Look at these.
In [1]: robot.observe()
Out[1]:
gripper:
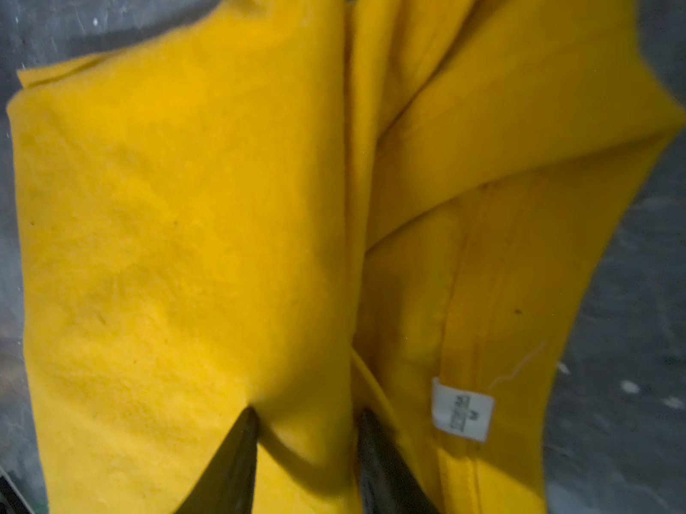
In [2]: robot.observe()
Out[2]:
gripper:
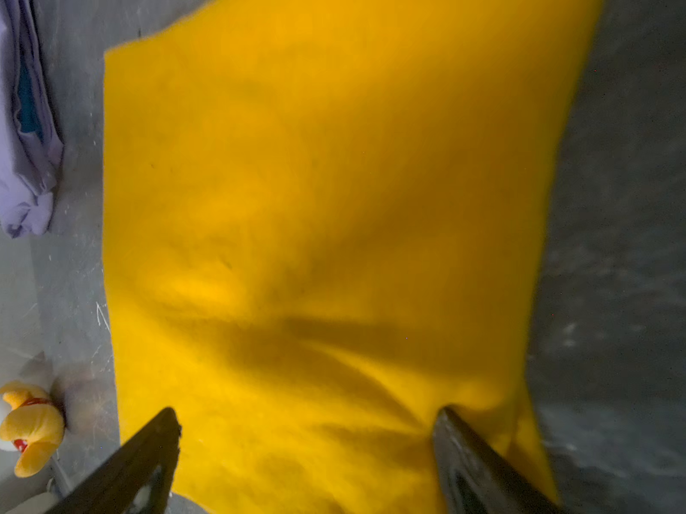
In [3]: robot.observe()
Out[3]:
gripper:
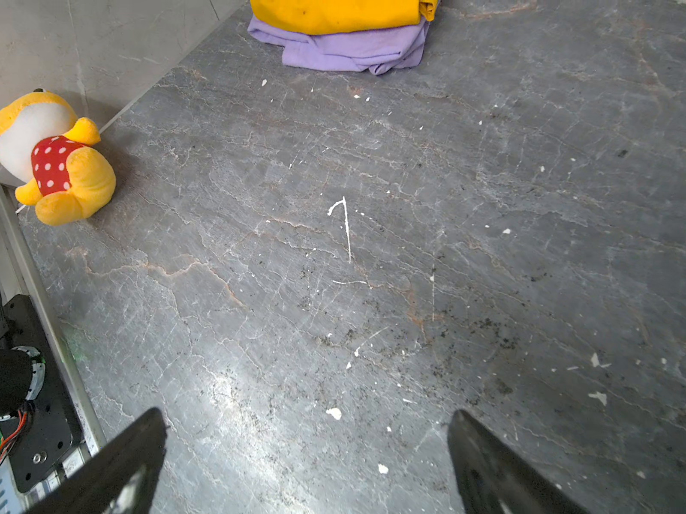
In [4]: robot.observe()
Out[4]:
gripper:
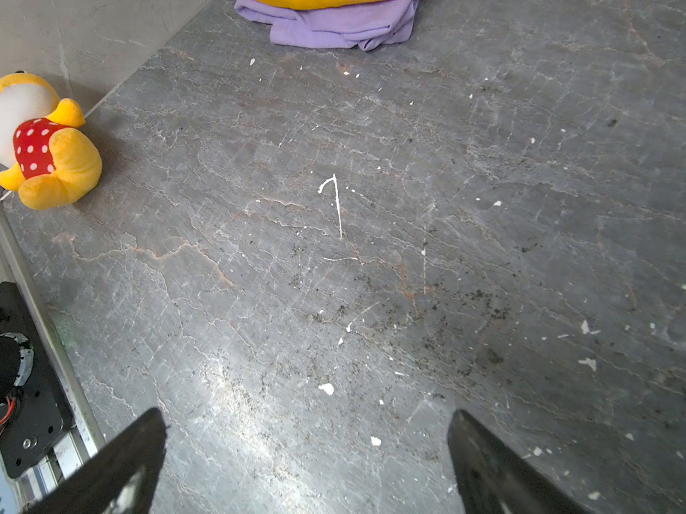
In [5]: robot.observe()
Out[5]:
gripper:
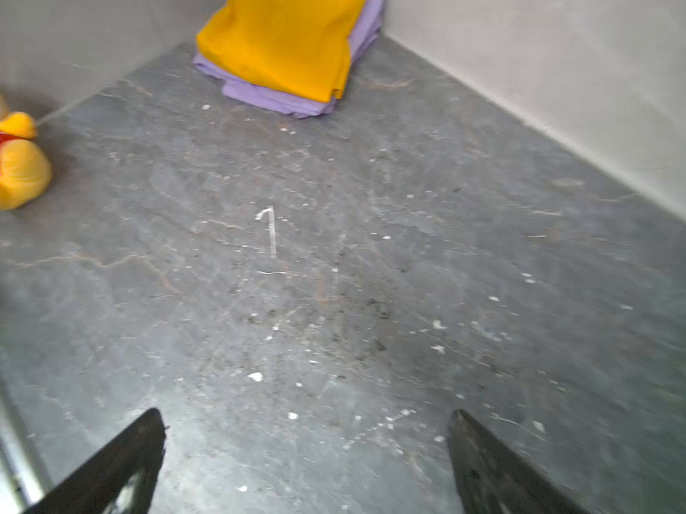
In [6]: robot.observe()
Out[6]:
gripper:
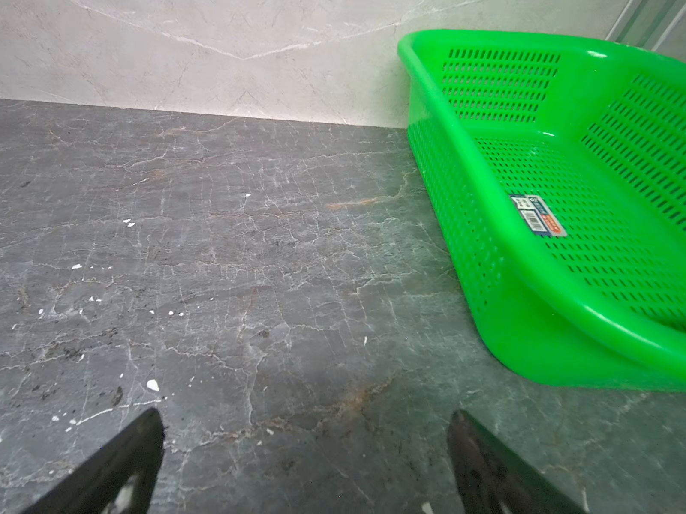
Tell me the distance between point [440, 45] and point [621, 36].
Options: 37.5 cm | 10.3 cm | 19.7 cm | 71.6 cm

19.7 cm

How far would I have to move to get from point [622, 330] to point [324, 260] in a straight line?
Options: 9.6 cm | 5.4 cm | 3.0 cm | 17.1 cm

17.1 cm

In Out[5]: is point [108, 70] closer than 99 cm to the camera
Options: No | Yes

Yes

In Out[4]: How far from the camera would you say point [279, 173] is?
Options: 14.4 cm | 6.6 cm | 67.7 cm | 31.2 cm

31.2 cm

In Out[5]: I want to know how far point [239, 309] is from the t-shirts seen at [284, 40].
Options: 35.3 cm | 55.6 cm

35.3 cm

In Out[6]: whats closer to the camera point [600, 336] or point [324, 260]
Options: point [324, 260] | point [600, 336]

point [600, 336]

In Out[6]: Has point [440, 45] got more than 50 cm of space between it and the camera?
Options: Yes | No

No

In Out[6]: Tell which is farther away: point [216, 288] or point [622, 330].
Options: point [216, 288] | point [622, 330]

point [216, 288]

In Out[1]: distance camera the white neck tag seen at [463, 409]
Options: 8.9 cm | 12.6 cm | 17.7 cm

8.9 cm

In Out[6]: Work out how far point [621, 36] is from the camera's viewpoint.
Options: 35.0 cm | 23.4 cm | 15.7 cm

35.0 cm

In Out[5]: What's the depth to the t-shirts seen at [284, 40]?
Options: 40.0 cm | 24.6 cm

40.0 cm

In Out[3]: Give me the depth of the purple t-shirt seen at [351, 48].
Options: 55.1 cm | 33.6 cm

33.6 cm

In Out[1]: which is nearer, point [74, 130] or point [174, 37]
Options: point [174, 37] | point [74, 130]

point [174, 37]

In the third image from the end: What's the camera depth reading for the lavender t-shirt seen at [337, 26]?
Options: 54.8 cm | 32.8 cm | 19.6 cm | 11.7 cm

32.8 cm

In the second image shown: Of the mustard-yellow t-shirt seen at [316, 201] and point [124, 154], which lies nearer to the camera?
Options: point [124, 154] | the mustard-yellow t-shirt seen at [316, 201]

the mustard-yellow t-shirt seen at [316, 201]

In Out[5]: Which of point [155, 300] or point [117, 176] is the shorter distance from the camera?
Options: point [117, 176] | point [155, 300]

point [155, 300]

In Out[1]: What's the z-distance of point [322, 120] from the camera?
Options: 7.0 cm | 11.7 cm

7.0 cm

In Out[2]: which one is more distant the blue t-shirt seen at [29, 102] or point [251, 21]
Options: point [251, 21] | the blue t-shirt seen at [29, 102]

the blue t-shirt seen at [29, 102]

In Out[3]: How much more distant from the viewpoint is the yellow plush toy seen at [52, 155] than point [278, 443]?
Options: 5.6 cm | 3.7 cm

5.6 cm

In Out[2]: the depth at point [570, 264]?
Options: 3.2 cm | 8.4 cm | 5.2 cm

8.4 cm

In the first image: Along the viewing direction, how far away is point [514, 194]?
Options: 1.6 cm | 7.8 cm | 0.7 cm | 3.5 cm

7.8 cm

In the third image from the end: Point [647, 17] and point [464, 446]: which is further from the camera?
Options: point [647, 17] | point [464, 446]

point [647, 17]

